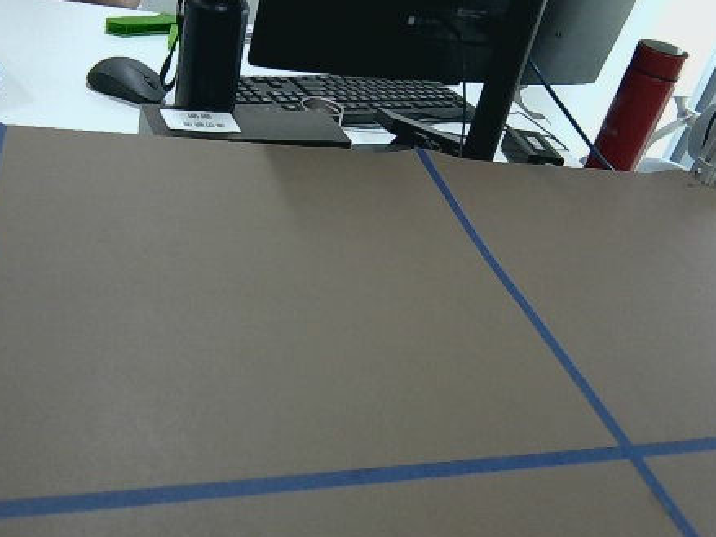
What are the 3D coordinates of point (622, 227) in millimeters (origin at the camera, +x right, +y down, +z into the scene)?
(267, -41, 765)

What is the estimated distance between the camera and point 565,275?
664mm

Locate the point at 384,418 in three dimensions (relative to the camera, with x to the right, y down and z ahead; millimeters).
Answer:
(16, 93, 468)

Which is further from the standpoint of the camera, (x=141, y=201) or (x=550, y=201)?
(x=550, y=201)

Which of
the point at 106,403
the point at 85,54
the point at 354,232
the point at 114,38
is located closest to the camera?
the point at 106,403

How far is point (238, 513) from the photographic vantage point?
389mm

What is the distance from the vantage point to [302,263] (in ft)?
1.907

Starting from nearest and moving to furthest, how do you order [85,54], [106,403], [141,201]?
[106,403]
[141,201]
[85,54]

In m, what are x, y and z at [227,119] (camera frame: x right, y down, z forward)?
(-0.143, -0.163, 0.821)

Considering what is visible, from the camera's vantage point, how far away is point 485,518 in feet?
1.396

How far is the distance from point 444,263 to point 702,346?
220 mm

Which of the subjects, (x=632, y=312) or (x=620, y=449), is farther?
(x=632, y=312)

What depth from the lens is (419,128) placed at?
93.4cm

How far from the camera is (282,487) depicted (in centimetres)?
40.8

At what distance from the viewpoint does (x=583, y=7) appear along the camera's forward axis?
936 mm

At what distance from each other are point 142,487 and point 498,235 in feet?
1.354

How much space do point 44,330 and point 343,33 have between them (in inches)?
19.29

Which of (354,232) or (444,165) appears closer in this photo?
(354,232)

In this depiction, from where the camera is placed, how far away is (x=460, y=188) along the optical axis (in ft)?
2.460

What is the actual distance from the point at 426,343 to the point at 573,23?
23.18 inches

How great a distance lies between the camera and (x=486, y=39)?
0.897 metres

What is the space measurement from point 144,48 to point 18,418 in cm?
80.0

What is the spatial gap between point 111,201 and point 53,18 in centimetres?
64.4
